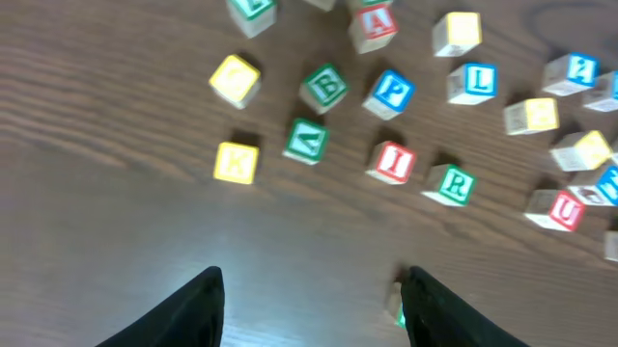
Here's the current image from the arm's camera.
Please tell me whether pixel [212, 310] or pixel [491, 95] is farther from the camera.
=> Pixel [491, 95].
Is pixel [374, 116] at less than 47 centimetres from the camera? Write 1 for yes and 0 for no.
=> 1
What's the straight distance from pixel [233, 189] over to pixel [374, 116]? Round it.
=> 15 centimetres.
